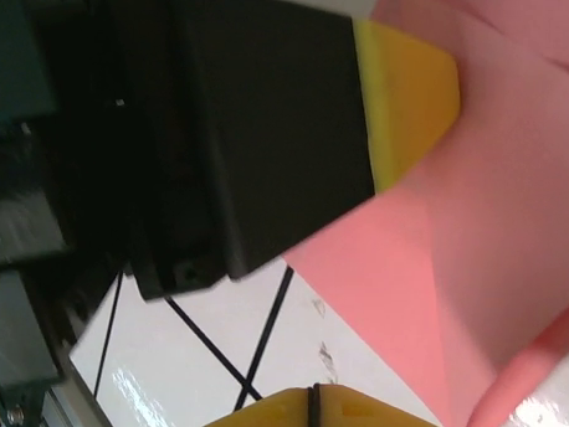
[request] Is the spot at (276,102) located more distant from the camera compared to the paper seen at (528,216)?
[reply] No.
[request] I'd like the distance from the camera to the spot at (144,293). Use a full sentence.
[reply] The camera is separated from the spot at (144,293) by 10.5 centimetres.
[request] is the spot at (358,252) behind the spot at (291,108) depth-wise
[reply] Yes.
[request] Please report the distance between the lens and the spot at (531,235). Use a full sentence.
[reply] The spot at (531,235) lies at roughly 11.3 centimetres from the camera.
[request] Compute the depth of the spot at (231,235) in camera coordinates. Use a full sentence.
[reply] Relative to the camera, the spot at (231,235) sits at a depth of 9.8 centimetres.
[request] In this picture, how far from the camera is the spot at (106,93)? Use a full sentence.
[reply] The spot at (106,93) is at a depth of 9.4 centimetres.
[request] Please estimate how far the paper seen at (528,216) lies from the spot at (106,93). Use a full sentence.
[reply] The estimated distance from the spot at (106,93) to the paper seen at (528,216) is 9.6 centimetres.
